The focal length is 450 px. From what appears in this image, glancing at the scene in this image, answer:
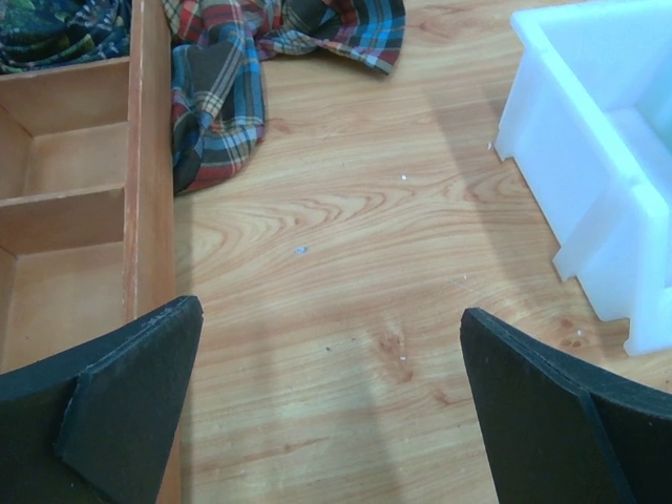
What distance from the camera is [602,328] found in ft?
0.76

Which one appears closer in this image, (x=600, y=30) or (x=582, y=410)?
(x=582, y=410)

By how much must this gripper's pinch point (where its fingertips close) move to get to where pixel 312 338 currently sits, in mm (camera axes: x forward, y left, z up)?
(87, 10, -25)

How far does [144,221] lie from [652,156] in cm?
30.7

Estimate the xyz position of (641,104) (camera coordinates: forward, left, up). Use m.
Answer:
(0.308, -0.208, 0.100)

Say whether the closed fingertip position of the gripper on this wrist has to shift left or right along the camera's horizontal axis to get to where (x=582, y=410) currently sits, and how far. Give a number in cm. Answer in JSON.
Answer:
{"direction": "right", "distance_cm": 4.4}

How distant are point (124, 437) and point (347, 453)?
13.1 centimetres

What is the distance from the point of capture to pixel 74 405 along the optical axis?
0.08m

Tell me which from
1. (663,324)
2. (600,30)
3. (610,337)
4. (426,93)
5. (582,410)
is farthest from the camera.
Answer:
(426,93)

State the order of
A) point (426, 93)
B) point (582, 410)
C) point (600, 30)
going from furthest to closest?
point (426, 93) > point (600, 30) > point (582, 410)

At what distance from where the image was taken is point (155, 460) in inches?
4.55

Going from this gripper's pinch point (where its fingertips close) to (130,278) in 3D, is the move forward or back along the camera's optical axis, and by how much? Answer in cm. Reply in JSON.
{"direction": "forward", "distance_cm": 3.8}

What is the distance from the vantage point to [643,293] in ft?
0.61

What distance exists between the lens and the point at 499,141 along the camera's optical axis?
0.963ft

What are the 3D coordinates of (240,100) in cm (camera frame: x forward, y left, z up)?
(30.5, 6.4, 10.2)

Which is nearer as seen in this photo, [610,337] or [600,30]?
[610,337]

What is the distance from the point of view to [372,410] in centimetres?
21.6

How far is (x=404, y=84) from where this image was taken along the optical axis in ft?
1.11

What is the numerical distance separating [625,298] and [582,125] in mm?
82

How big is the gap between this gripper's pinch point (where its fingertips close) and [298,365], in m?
0.09

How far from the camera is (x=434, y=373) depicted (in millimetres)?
224

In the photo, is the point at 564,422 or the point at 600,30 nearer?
the point at 564,422

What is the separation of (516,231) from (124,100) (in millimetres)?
244

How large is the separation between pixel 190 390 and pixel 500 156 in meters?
0.23

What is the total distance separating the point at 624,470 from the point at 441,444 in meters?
0.15

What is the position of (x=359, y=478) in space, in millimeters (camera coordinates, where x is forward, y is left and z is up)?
(200, -10, -101)

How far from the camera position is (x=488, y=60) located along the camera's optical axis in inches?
13.80
